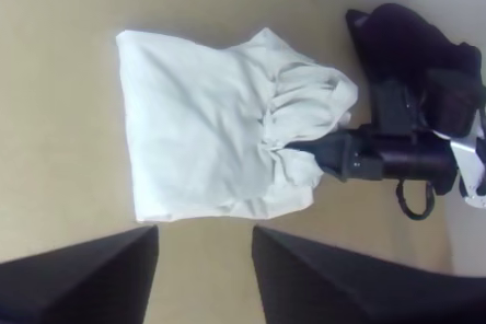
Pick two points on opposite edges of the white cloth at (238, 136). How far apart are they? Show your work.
Real span ≈ 18.3 cm
Opposite edges: (237, 46), (239, 216)
Span in pixels = √((239 - 237)² + (216 - 46)²) = 170 px
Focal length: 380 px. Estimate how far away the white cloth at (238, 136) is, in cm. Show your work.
Depth = focal length · real span / span in pixels = 380 · 18.3 / 170 = 40.9 cm
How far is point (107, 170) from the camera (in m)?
0.321
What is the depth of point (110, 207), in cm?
31.1
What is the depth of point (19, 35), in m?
0.310
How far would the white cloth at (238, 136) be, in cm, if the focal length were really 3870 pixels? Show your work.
Depth = focal length · real span / span in pixels = 3870 · 18.3 / 170 = 416.6 cm
